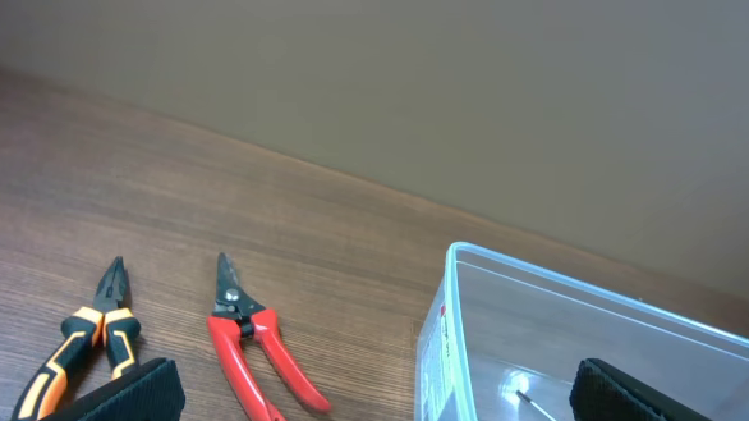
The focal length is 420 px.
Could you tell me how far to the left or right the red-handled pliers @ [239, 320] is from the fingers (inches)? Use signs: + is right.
-4
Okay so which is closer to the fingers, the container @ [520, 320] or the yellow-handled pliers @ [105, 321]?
yellow-handled pliers
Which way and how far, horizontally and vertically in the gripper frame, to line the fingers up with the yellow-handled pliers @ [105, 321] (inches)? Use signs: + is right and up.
[-7, -4]
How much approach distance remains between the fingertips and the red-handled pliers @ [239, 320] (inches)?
7
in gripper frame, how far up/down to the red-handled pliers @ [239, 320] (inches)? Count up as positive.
-5
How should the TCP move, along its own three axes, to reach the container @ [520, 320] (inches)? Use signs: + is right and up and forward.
[5, -6, 8]
